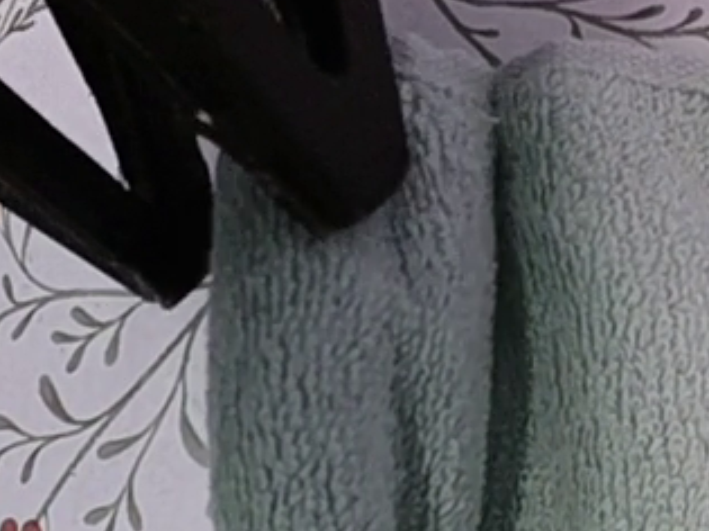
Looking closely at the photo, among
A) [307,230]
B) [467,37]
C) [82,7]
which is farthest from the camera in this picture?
[467,37]

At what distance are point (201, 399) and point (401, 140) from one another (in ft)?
0.189

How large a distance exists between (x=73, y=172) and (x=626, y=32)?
3.44 inches

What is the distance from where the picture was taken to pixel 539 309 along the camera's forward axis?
0.097m

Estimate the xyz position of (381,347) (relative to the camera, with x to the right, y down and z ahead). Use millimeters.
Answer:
(3, 9, 88)

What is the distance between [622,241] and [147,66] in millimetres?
61

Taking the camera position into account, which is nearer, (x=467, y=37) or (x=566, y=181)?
(x=566, y=181)

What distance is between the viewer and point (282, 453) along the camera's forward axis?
8.0 cm

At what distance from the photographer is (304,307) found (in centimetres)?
8.6

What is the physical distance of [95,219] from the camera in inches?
3.68

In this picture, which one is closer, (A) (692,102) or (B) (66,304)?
(A) (692,102)

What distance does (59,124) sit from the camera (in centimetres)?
15.6

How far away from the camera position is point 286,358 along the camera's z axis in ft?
0.276

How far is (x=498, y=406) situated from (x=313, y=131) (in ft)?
0.142

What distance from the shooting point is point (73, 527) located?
0.125 meters

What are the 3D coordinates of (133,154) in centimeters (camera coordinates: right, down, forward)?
(-3.1, -1.6, 10.6)

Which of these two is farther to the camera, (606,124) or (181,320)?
(181,320)

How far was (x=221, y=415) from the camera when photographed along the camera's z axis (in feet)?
0.282

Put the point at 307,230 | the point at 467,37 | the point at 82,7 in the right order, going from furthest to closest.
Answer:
the point at 467,37, the point at 307,230, the point at 82,7

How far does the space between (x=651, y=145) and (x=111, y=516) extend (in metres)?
0.105

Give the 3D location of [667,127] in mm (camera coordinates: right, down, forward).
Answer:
(44, -20, 101)

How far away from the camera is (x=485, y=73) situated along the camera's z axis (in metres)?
0.108
